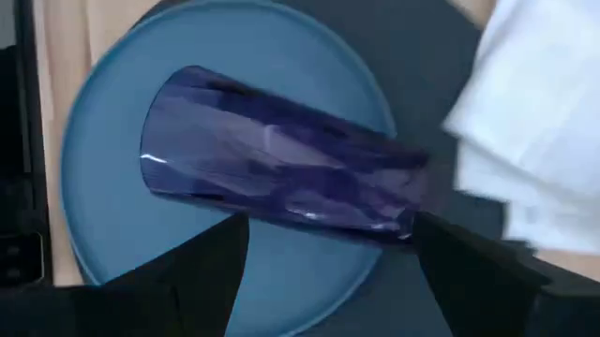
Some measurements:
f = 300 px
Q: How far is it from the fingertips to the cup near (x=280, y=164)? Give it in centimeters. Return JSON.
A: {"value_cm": 7.3}
